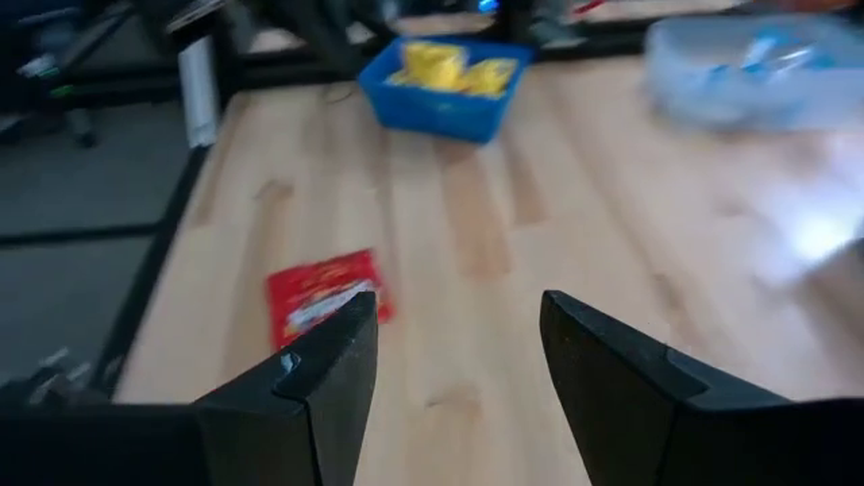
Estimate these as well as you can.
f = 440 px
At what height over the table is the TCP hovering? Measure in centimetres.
16.8 cm.
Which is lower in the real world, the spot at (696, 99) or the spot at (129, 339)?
The spot at (129, 339).
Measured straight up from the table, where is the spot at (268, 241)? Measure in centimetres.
0.0 cm.
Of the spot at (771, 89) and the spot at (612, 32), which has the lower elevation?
The spot at (612, 32).
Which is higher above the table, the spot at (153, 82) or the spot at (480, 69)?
The spot at (480, 69).
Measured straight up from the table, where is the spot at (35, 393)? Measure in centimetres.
5.4 cm.
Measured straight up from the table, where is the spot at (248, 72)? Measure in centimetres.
1.8 cm.
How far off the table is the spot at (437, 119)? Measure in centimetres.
2.2 cm.
